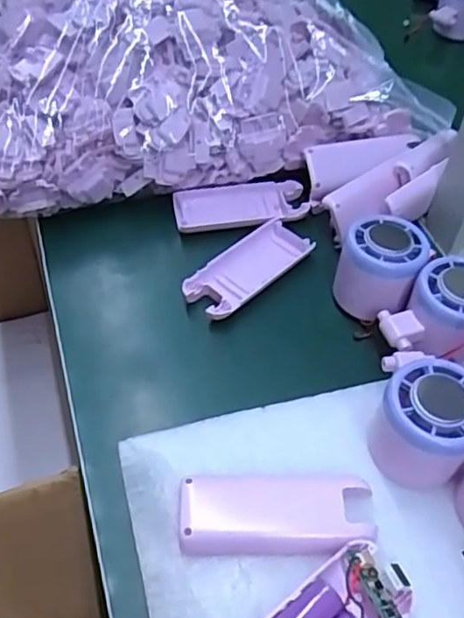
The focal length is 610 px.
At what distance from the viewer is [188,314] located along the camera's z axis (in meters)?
0.436

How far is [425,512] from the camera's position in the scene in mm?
341

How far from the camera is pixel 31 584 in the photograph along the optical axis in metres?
0.459

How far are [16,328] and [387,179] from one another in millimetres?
572

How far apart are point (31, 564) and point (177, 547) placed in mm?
192

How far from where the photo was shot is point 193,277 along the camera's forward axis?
438mm

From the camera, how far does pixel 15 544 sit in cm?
44.9

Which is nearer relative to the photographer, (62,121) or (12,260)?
(62,121)

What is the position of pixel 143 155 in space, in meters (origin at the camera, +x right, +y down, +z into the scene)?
(-0.069, -0.118, 0.477)

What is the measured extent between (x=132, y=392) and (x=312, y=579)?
0.522 ft

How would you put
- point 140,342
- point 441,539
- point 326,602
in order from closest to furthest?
point 326,602, point 441,539, point 140,342

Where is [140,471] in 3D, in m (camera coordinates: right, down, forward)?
(-0.054, 0.095, 0.354)

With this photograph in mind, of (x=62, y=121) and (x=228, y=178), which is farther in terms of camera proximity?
(x=228, y=178)

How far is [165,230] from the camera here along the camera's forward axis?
0.488m

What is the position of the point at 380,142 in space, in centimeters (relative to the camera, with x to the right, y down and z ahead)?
(12.1, -13.6, 50.9)

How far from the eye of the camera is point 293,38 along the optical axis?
1.610 ft

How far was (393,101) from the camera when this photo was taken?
0.502 m

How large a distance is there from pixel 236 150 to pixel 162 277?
0.119m

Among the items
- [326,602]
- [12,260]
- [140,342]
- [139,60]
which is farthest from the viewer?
[12,260]

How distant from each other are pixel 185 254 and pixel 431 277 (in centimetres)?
18.1

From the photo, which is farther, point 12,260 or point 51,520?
point 12,260

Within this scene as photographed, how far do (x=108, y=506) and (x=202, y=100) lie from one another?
308mm

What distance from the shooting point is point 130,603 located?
313 millimetres
